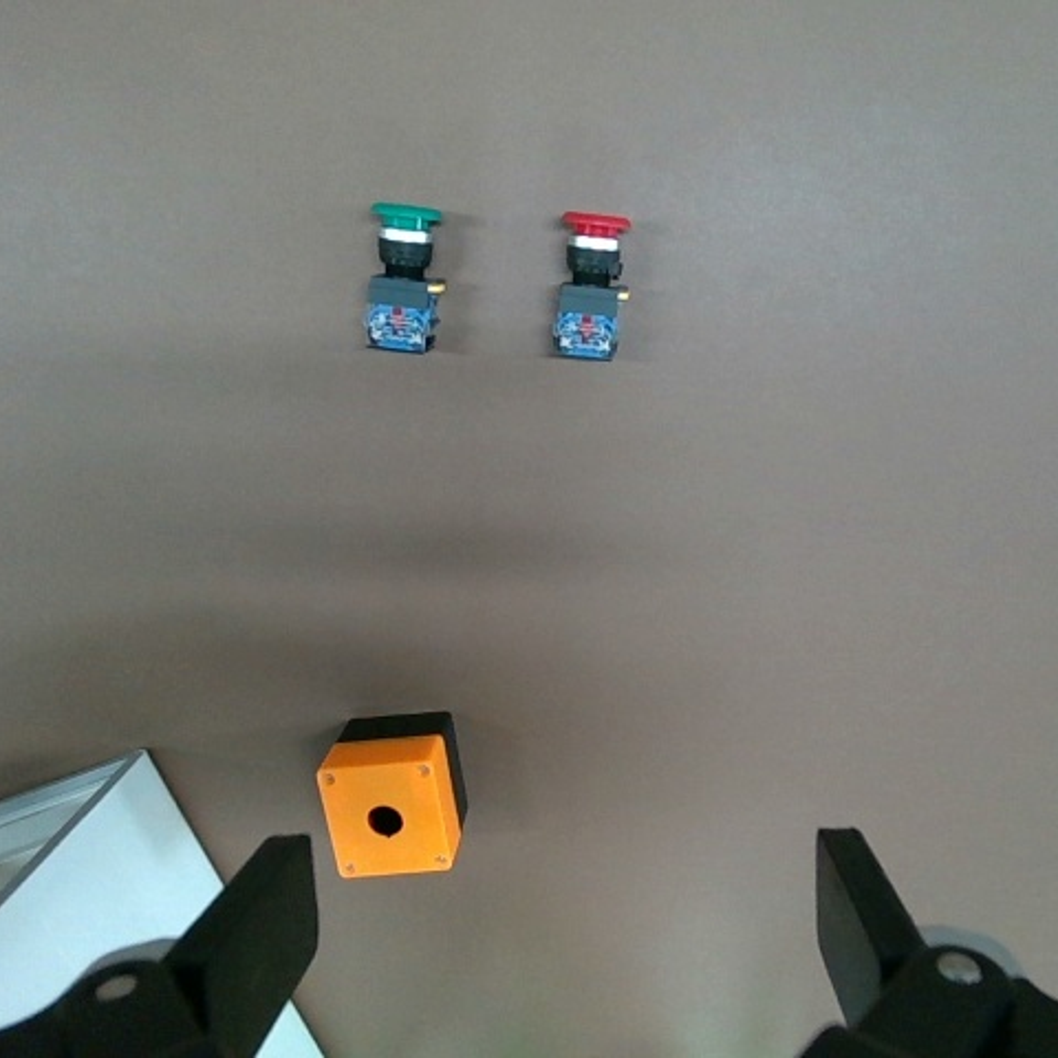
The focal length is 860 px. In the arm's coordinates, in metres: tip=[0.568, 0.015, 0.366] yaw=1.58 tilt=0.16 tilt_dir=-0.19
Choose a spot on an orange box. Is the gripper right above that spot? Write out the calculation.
Orange box: at (389, 776)
Going straight down, the gripper lands at: (616, 467)
Error right in the picture ~ -0.139 m
Error up in the picture ~ -0.177 m
Picture right, in the arm's axes = (cos(yaw), sin(yaw)) = (cos(1.58), sin(1.58)) = (-0.009, 1.000)
Picture up, in the arm's axes = (-sin(yaw), cos(yaw)) = (-1.000, -0.009)
Move = error right * picture right + error up * picture up = -0.139 * (-0.009, 1.000) + (-0.177) * (-1.000, -0.009) = (0.178, -0.137) m
Goal = tip + move = (0.568, 0.015) + (0.178, -0.137) = (0.746, -0.122) m
Distance to move = sqrt(0.178**2 + (-0.137)**2) = 0.225 m
Lined up (within 0.02 m)? 0.225 >= 0.02, so no
